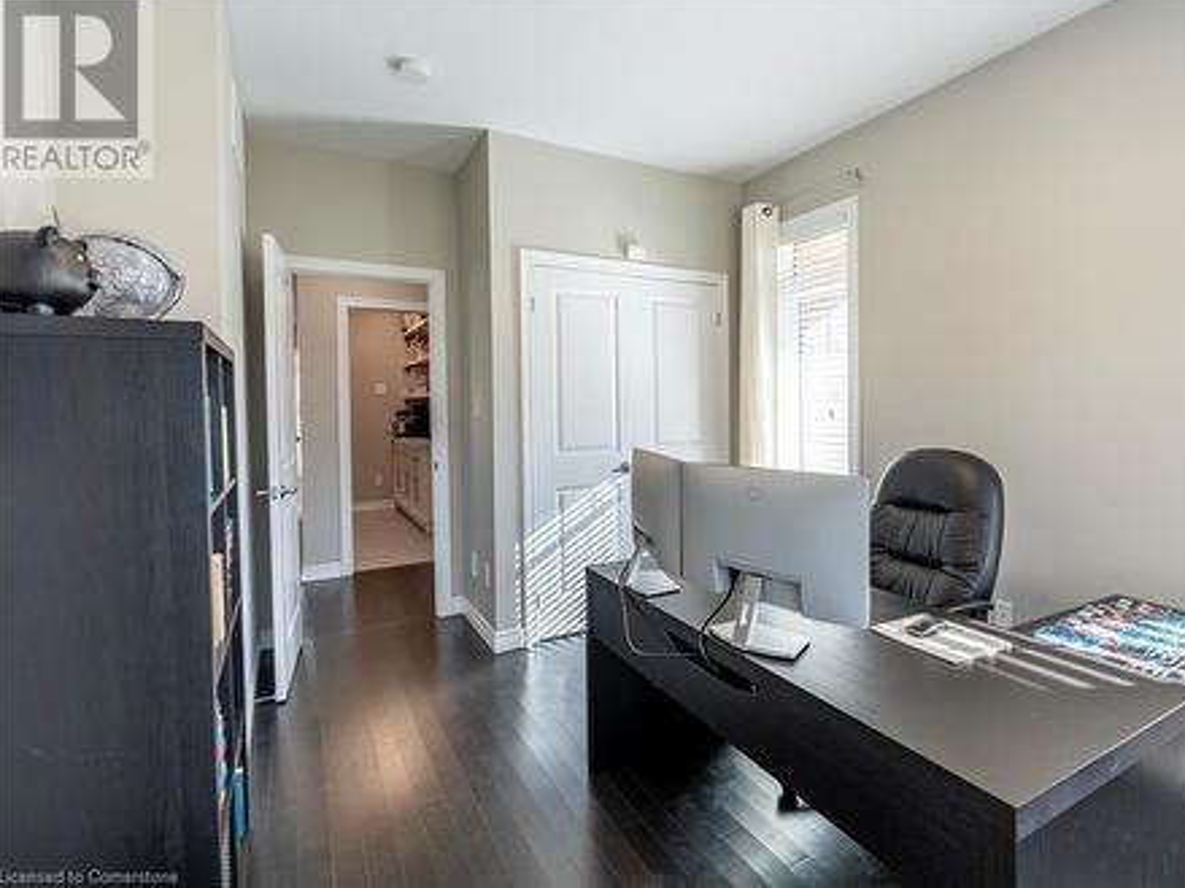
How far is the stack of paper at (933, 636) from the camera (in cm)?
151.9
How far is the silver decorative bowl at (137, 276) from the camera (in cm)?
161.2
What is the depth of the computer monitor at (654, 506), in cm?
167.2
